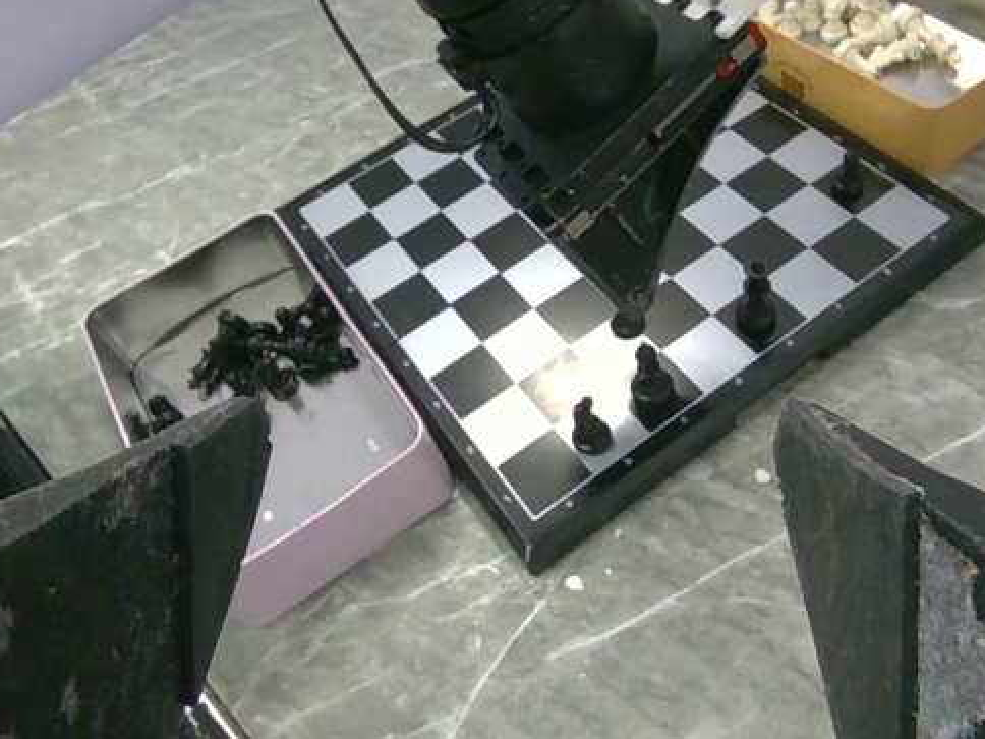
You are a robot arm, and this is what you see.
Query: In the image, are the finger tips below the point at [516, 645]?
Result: no
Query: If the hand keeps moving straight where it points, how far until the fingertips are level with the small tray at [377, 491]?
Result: 10.1 cm
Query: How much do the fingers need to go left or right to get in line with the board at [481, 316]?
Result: left 3.2 cm
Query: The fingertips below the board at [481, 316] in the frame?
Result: yes
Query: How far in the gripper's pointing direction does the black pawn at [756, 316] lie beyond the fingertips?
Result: 18.3 cm
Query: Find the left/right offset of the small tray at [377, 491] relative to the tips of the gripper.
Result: left 6.9 cm
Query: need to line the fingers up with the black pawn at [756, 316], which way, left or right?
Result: right
